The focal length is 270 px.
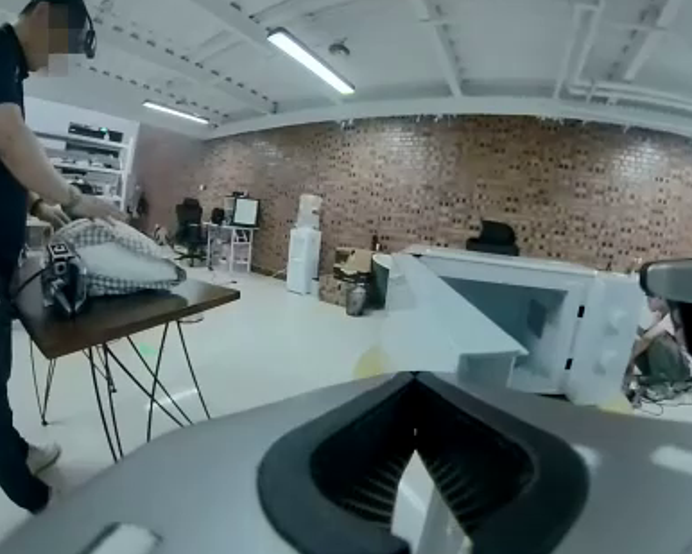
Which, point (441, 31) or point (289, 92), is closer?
point (441, 31)

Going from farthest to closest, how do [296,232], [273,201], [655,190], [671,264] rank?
[273,201] > [296,232] > [655,190] > [671,264]

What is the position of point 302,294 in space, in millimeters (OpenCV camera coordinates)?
(-574, 235, 3646)

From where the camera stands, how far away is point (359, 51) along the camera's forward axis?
7.914 ft

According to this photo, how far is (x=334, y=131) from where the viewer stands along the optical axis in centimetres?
359.2

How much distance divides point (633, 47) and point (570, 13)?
68.1 centimetres

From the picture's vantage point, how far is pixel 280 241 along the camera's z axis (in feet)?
14.116

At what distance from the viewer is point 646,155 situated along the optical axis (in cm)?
152.9

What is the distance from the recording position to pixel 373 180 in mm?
3324

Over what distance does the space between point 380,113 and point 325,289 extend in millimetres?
2363

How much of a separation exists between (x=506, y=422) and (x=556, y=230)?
120.39 inches

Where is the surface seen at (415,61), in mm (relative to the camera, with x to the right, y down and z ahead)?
(639, -2393, 2399)

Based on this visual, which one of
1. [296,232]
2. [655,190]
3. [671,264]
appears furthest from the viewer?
[296,232]

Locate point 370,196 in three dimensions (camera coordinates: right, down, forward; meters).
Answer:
(0.284, -1.031, 3.375)

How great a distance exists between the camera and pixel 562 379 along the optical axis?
1.259ft

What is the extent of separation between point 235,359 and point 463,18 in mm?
3205

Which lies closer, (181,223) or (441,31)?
(441,31)

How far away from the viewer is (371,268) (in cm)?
305.0

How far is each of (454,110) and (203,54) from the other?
325.7cm

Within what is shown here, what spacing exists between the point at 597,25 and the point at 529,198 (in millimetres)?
1773

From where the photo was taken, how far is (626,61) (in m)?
1.099

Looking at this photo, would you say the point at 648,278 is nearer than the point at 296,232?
Yes

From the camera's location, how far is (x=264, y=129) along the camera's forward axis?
4.348m
